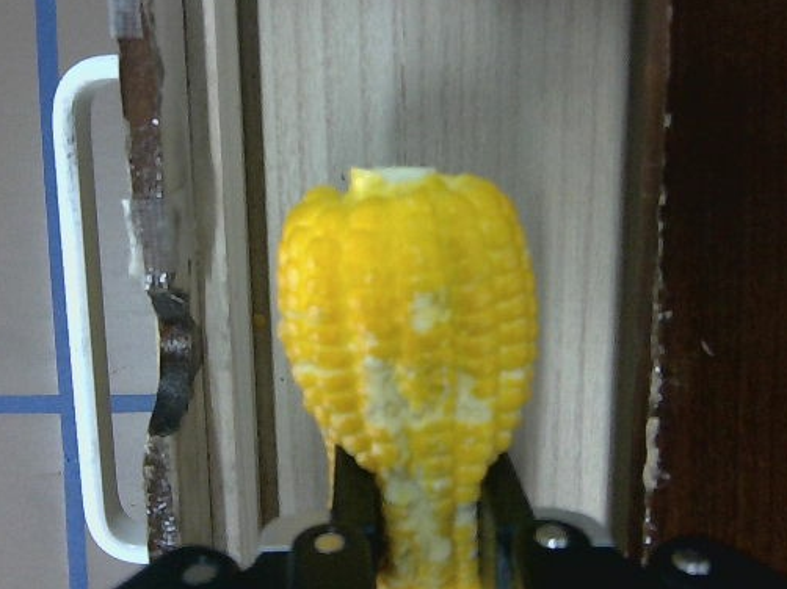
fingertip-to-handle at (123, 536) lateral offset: 9 cm left
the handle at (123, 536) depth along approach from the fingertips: 8 cm
